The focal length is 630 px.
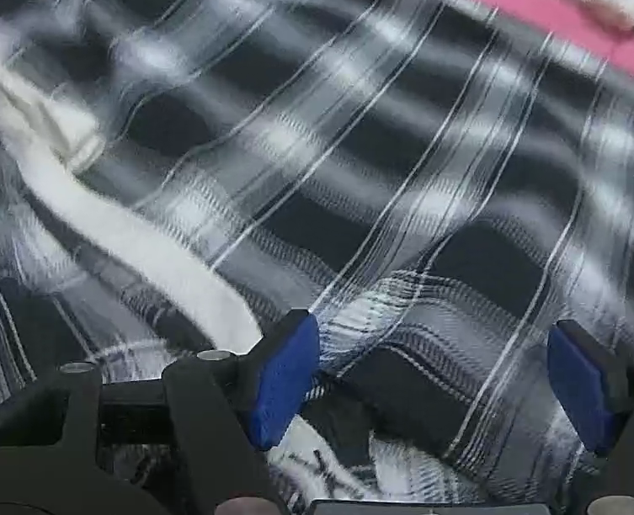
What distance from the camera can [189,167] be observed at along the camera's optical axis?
0.644 ft

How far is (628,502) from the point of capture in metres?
0.061

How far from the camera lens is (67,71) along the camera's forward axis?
21.6 cm

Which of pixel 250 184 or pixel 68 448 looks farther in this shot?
pixel 250 184

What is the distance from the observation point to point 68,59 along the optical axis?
222 millimetres

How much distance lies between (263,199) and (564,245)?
0.104m

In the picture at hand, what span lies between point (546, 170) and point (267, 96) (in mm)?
112

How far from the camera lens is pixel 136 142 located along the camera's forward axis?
200mm

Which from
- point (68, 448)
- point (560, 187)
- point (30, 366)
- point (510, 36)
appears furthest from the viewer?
point (510, 36)

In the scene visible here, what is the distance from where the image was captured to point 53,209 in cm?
17.4

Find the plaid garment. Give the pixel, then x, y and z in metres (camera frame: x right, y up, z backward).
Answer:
[280, 102], at (-0.015, 0.058, -0.234)

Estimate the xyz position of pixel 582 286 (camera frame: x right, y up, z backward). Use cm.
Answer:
(8.7, -1.1, -19.7)

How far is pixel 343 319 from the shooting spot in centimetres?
17.0

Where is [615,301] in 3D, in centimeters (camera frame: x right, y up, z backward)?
(10.0, -1.7, -19.7)

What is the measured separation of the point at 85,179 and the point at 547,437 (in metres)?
0.151

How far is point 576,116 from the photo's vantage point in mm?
278

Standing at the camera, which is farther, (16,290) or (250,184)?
(250,184)

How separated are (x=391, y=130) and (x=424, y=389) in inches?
4.96
